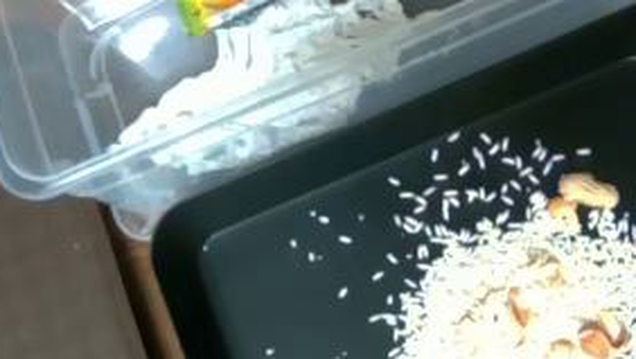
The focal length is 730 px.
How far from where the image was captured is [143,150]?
288mm

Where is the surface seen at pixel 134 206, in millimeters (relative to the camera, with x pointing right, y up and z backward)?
(-92, -14, -369)

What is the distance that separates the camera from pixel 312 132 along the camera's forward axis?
34.8 centimetres

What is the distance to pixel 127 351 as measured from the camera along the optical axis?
0.370 metres

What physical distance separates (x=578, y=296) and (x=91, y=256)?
247 millimetres

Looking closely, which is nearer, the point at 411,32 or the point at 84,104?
the point at 411,32

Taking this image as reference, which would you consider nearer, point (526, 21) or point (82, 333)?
point (526, 21)

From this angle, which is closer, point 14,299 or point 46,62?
point 46,62

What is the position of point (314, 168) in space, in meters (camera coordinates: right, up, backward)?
(-0.002, 0.005, -0.364)

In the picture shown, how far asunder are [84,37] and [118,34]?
0.017m

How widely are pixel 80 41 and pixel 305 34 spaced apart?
115 millimetres

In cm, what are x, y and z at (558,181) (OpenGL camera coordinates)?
(11.6, -0.2, -35.4)

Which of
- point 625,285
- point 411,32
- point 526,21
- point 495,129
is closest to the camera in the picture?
point 411,32

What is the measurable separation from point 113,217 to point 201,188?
2.42 inches

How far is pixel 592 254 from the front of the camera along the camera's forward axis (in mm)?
342

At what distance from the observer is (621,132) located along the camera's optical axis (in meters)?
0.355

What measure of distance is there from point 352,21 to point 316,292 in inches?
5.42

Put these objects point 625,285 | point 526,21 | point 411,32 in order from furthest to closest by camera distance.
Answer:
point 625,285 → point 526,21 → point 411,32

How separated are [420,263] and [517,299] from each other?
0.160 ft

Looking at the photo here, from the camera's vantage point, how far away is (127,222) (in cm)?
37.7

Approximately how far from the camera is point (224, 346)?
0.361 meters

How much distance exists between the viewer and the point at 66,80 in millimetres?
370

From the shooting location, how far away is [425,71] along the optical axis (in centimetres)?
32.5
